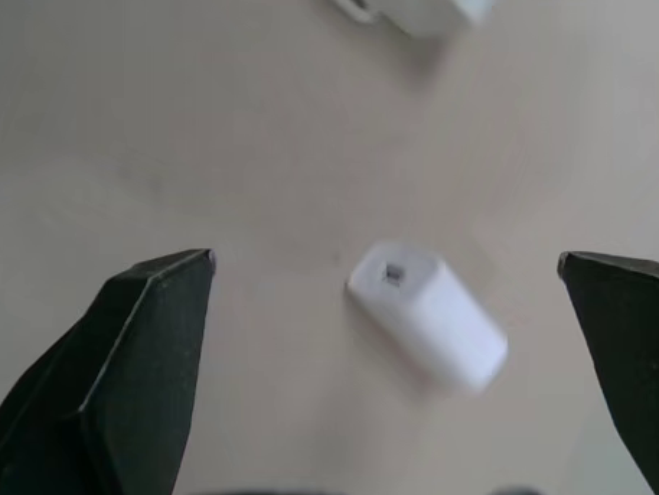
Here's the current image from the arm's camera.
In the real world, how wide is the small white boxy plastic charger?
3 cm.
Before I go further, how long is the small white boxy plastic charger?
7 cm.
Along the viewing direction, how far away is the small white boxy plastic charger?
19 cm.
